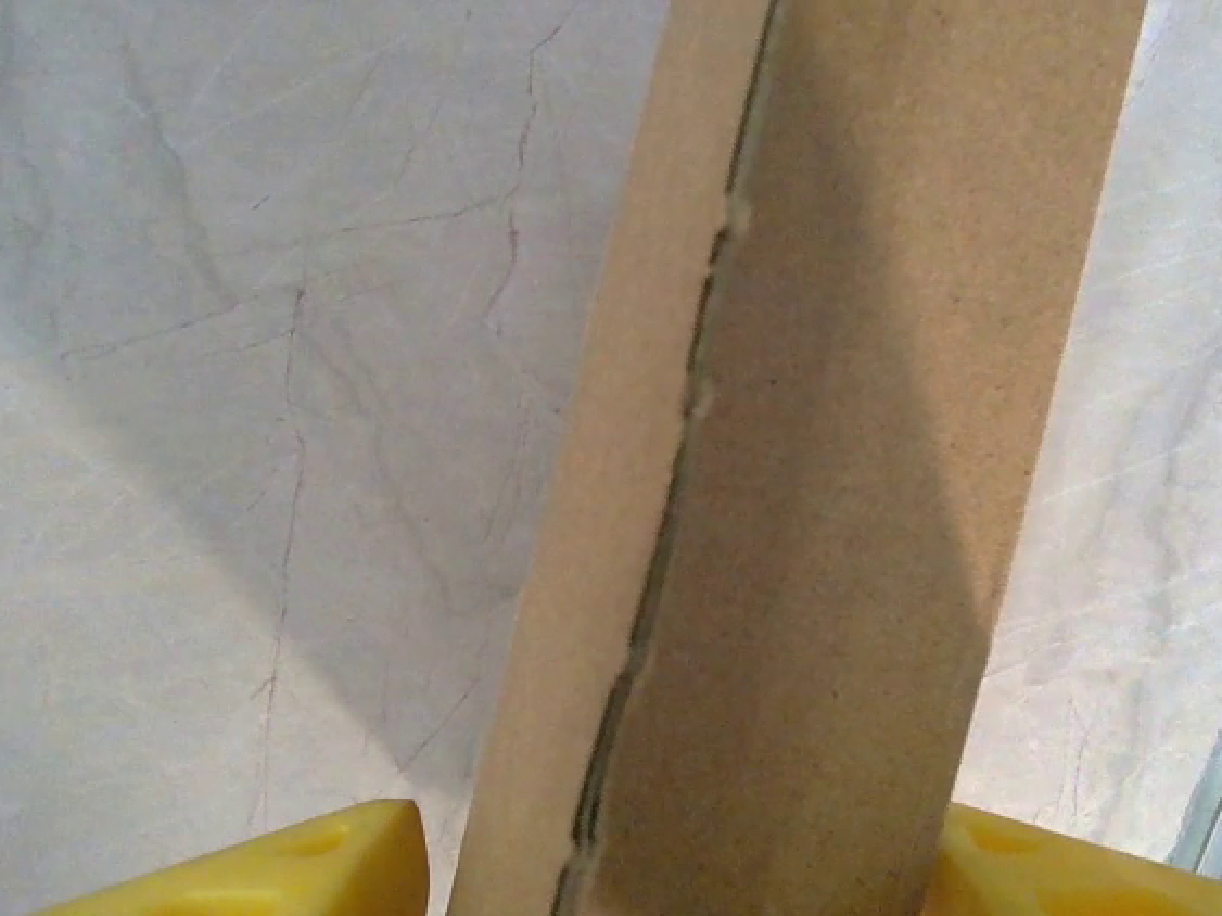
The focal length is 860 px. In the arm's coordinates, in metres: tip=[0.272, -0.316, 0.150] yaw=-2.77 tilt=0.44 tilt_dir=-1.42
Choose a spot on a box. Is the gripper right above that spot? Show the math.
Box: at (812, 522)
Going straight down, the gripper lands at: (654, 846)
Error right in the image ≈ 0.012 m
Error up in the image ≈ 0.035 m
Image right, in the arm's axes = (cos(yaw), sin(yaw)) = (cos(-2.77), sin(-2.77)) = (-0.932, -0.363)
Image up, in the arm's axes = (-sin(yaw), cos(yaw)) = (0.363, -0.932)
Move = error right × image right + error up × image up = 0.012 × (-0.932, -0.363) + 0.035 × (0.363, -0.932) = (0.002, -0.037) m
Goal = tip + move = (0.272, -0.316) + (0.002, -0.037) = (0.274, -0.353) m
Distance to move = √(0.002² + (-0.037)²) = 0.037 m
Lined up (within 0.02 m)? 0.037 ≥ 0.02, so no
